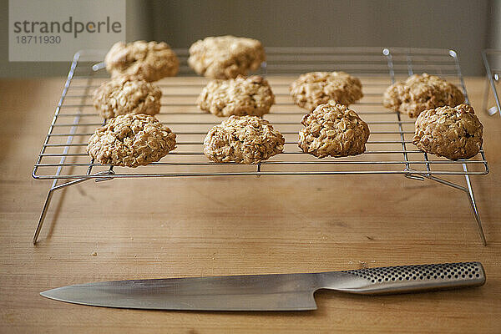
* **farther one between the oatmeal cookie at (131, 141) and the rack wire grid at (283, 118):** the rack wire grid
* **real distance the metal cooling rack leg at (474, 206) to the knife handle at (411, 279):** 4.4 inches
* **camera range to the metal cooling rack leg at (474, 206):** 28.9 inches
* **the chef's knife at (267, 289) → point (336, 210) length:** 5.2 inches
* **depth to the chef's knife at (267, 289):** 26.0 inches
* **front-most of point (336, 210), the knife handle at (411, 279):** the knife handle at (411, 279)
